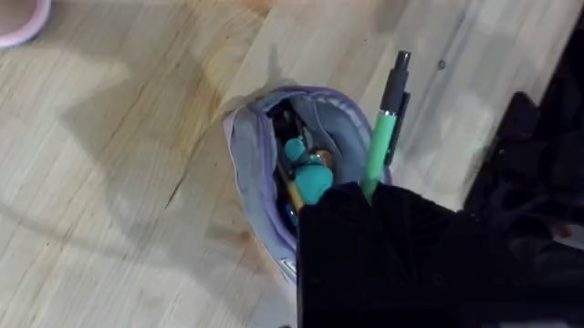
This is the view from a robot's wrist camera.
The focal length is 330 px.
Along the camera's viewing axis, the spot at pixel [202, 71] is 0.30 meters out.
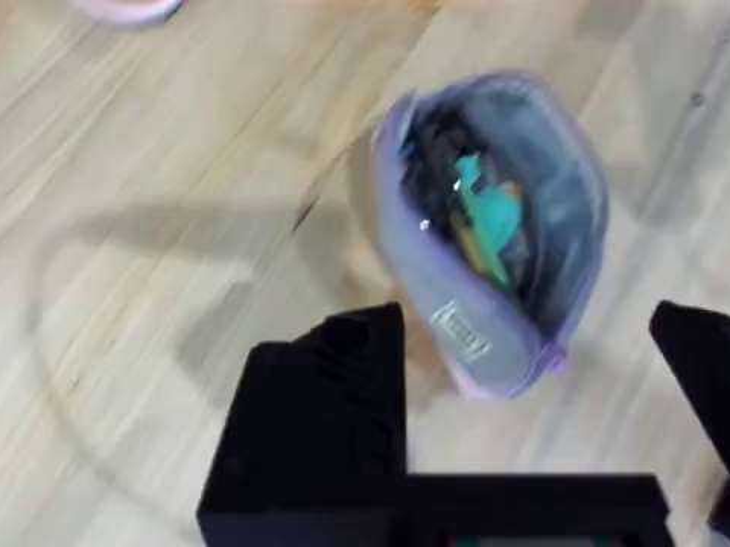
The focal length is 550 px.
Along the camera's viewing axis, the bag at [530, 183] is 0.37 meters out.
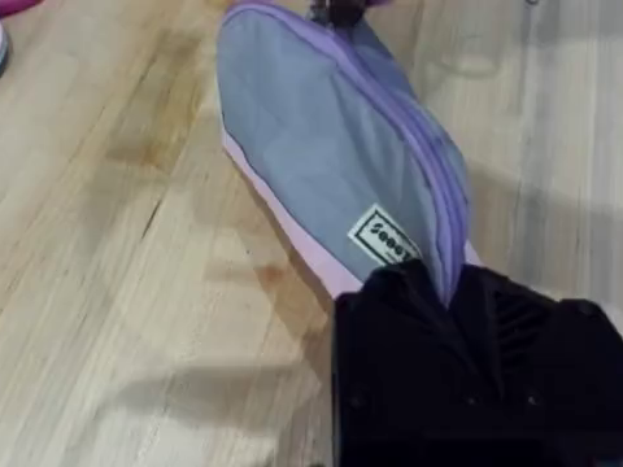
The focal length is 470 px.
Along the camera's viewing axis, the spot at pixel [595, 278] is 0.31 meters out.
